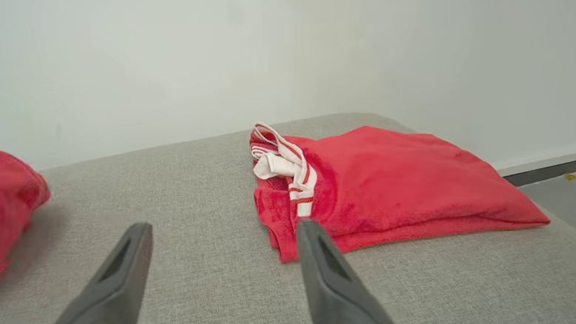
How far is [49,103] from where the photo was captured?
1.914 feet

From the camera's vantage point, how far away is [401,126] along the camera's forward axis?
1.798ft

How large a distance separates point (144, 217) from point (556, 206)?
0.960m

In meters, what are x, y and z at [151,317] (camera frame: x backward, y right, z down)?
(-0.212, -0.088, 0.100)

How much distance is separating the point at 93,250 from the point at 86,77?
0.427 metres

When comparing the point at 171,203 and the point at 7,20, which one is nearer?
the point at 171,203

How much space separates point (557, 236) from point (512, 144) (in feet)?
2.326

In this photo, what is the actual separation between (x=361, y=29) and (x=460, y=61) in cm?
22.9

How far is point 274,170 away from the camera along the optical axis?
0.320 m

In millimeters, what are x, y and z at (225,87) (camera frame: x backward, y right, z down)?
(-671, -117, -134)

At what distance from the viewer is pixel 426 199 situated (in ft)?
0.971

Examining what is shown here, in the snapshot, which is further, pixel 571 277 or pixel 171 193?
pixel 171 193

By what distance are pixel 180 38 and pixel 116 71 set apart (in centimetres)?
12.2

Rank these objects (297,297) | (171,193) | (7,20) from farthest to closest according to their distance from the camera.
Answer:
1. (7,20)
2. (171,193)
3. (297,297)

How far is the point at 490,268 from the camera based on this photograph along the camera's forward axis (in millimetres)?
259

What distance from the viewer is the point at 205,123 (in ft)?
2.239

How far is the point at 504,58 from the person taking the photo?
0.823 meters

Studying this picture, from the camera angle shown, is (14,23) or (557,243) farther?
(14,23)

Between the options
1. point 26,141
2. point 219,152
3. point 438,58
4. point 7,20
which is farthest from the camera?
point 438,58

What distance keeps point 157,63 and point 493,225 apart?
54.6cm

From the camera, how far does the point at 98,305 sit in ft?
0.228

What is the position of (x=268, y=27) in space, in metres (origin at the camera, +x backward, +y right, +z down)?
(-0.659, -0.038, -0.229)

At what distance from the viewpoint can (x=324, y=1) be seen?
674 millimetres
